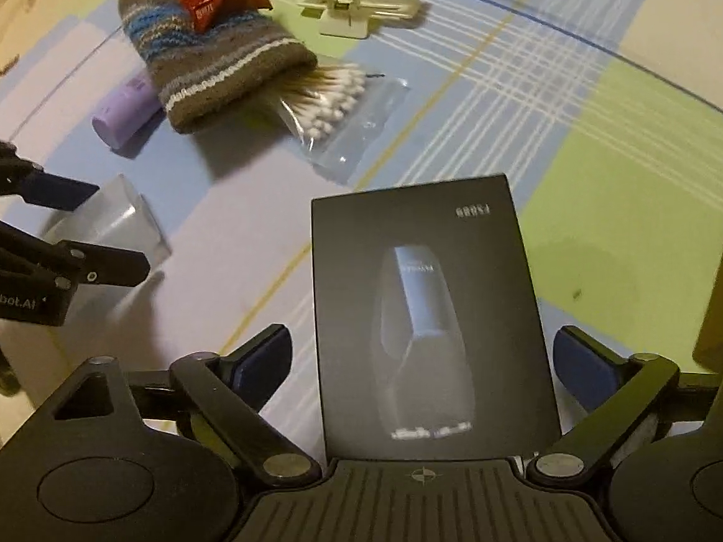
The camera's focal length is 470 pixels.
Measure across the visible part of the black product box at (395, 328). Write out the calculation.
Actual span ≈ 6.9 cm
Edge pixels: (316, 337), (538, 312)
Span in pixels = √((538 − 316)² + (337 − 312)²) = 223 px
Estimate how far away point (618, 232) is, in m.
0.217
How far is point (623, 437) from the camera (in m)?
0.064
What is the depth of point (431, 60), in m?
0.274
